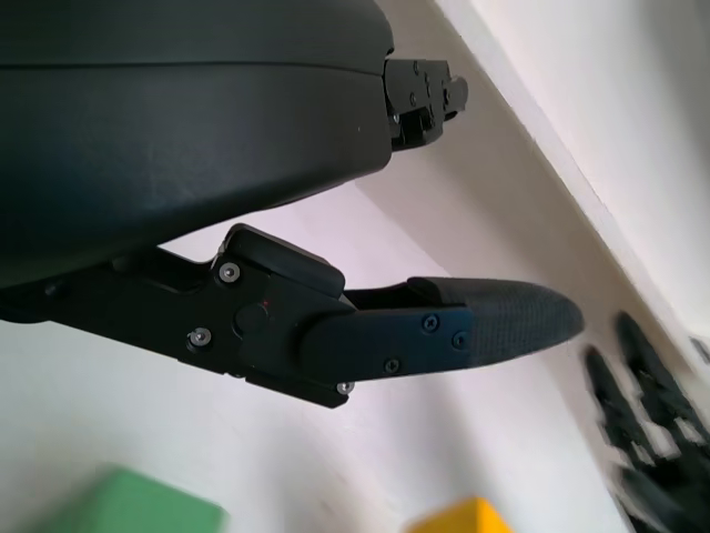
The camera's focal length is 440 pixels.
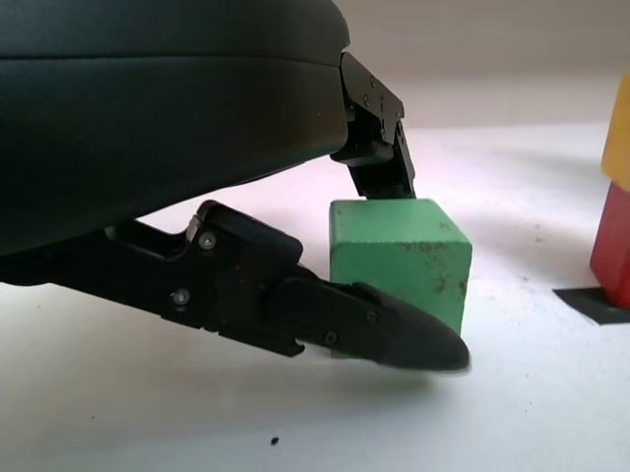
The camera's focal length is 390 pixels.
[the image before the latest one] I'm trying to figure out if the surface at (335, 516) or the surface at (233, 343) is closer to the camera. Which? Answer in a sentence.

That's the surface at (233, 343).

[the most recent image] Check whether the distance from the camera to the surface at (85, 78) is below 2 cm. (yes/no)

No.

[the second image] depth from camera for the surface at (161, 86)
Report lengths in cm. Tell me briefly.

Around 5.3 cm.

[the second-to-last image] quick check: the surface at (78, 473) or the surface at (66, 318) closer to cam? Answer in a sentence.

It looks like the surface at (66, 318) is nearer.

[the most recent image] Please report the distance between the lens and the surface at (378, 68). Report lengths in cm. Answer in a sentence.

That's 58.0 cm.

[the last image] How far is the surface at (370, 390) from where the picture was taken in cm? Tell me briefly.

13.3 cm from the camera.

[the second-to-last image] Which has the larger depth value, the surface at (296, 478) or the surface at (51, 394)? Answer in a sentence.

The farther one is the surface at (296, 478).

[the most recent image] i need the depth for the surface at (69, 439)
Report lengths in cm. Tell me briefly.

Estimated at 12.0 cm.

